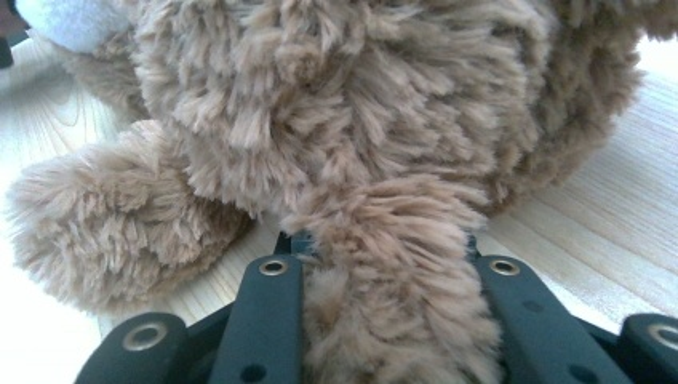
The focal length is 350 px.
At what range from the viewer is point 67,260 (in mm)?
93

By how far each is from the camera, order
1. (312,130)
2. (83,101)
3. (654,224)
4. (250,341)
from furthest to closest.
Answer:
(83,101) > (654,224) > (312,130) > (250,341)

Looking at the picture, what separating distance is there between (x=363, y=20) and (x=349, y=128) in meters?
0.02

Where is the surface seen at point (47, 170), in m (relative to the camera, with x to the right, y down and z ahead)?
(-0.083, -0.006, 0.098)

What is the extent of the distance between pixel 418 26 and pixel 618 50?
1.70 inches

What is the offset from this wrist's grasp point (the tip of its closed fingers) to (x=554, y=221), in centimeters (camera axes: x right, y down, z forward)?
(6.3, 0.3, 0.3)

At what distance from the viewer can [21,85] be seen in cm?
29.0

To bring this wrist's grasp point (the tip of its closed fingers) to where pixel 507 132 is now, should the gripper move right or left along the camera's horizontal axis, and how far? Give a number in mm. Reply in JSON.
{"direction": "right", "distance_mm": 28}

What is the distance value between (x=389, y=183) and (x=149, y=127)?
9.2cm

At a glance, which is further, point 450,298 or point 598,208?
point 598,208

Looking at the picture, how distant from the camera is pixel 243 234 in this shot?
0.13m

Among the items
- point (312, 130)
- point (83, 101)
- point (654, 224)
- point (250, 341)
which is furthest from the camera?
point (83, 101)

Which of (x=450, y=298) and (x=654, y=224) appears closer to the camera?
(x=450, y=298)

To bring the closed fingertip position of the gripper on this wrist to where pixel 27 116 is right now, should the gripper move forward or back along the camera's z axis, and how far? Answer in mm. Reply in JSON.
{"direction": "forward", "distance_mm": 140}

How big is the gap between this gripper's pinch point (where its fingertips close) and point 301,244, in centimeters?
3.7

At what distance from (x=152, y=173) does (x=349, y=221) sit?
6.8 centimetres

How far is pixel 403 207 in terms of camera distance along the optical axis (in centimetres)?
7.5

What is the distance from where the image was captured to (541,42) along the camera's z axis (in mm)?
67

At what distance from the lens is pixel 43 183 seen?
0.312 feet

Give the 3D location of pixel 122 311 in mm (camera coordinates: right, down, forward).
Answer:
(-70, 39, 112)

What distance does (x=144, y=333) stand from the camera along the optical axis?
0.199 ft

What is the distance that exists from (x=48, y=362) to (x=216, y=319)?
0.11 metres

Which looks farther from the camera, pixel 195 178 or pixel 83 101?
pixel 83 101

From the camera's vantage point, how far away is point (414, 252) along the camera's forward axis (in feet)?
0.23

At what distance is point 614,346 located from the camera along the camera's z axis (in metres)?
0.06

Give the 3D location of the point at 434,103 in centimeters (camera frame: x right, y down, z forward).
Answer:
(2.0, -1.8, 7.2)

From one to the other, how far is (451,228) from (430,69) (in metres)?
0.03
